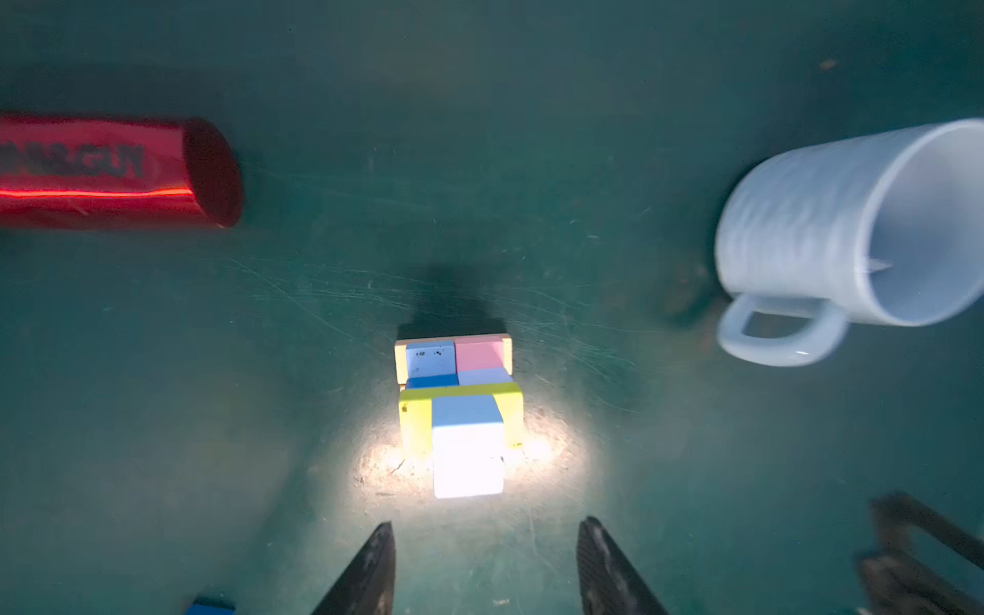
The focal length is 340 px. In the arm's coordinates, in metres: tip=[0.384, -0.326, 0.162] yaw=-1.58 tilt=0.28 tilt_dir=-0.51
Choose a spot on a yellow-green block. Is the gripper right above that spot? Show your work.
Yellow-green block: at (415, 420)
Spot straight below the gripper: (464, 444)
Gap right in the picture ≈ -0.021 m
Gap up in the picture ≈ -0.001 m
Picture right, in the arm's axes = (cos(yaw), sin(yaw)) = (cos(-1.58), sin(-1.58)) = (-0.009, -1.000)
Picture up, in the arm's axes = (-sin(yaw), cos(yaw)) = (1.000, -0.009)
Move = gap right × picture right + gap up × picture up = -0.021 × (-0.009, -1.000) + (-0.001) × (1.000, -0.009) = (-0.001, 0.021) m
Goal = tip + move = (0.384, -0.326) + (-0.001, 0.021) = (0.383, -0.305) m
Length of the move = √((-0.001)² + 0.021²) = 0.021 m
Lined up (within 0.02 m)? 0.021 ≥ 0.02, so no
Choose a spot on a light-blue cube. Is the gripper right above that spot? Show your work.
Light-blue cube: at (468, 420)
Spot straight below the gripper: (464, 444)
Gap right in the picture ≈ 0.002 m
Gap up in the picture ≈ 0.008 m
Picture right, in the arm's axes = (cos(yaw), sin(yaw)) = (cos(-1.58), sin(-1.58)) = (-0.009, -1.000)
Picture up, in the arm's axes = (-sin(yaw), cos(yaw)) = (1.000, -0.009)
Move = gap right × picture right + gap up × picture up = 0.002 × (-0.009, -1.000) + 0.008 × (1.000, -0.009) = (0.008, -0.002) m
Goal = tip + move = (0.384, -0.326) + (0.008, -0.002) = (0.392, -0.328) m
Length of the move = √(0.008² + (-0.002)²) = 0.008 m
Lined up (within 0.02 m)? 0.008 < 0.02, so yes
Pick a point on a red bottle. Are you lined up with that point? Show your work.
Red bottle: at (117, 170)
Spot straight below the gripper: (464, 444)
Gap right in the picture ≈ -0.145 m
Gap up in the picture ≈ 0.105 m
Picture right, in the arm's axes = (cos(yaw), sin(yaw)) = (cos(-1.58), sin(-1.58)) = (-0.009, -1.000)
Picture up, in the arm's axes = (-sin(yaw), cos(yaw)) = (1.000, -0.009)
Move = gap right × picture right + gap up × picture up = -0.145 × (-0.009, -1.000) + 0.105 × (1.000, -0.009) = (0.106, 0.144) m
Goal = tip + move = (0.384, -0.326) + (0.106, 0.144) = (0.490, -0.182) m
Length of the move = √(0.106² + 0.144²) = 0.179 m
Lined up (within 0.02 m)? 0.179 ≥ 0.02, so no
